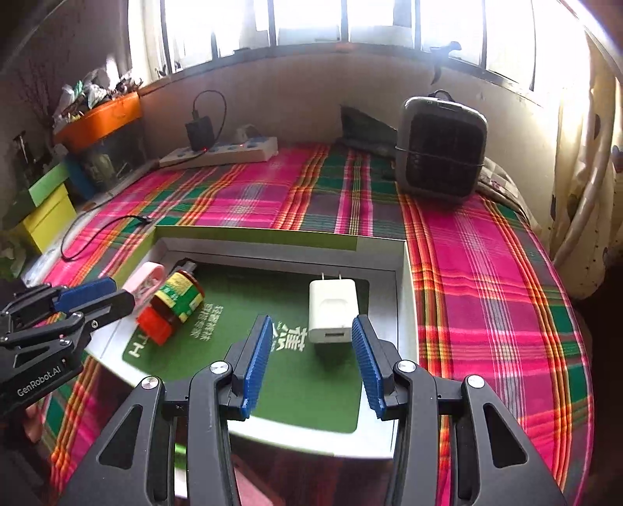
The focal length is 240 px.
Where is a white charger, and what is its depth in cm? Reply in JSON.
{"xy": [333, 311], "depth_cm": 14.9}
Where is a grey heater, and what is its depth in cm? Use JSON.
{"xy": [442, 148], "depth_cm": 23.1}
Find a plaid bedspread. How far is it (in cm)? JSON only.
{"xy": [487, 292], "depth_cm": 17.5}
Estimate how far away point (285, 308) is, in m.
0.18
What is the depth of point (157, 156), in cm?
52.2
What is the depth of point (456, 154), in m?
0.23
